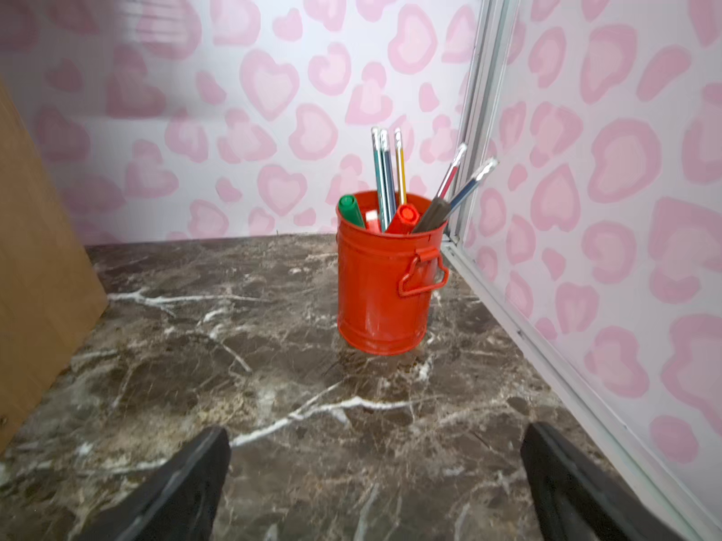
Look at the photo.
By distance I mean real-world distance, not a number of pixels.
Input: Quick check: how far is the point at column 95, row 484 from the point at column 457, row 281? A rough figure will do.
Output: 36 centimetres.
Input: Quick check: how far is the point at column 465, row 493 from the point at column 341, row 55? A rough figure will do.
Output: 46 centimetres.
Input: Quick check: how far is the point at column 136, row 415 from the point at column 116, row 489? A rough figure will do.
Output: 5 centimetres.
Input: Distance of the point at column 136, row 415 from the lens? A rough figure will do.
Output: 22 centimetres.
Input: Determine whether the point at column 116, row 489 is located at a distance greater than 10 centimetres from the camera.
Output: Yes.
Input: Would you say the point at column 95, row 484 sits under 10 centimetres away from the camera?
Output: No.
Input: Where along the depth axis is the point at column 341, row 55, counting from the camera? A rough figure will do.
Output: 41 centimetres.
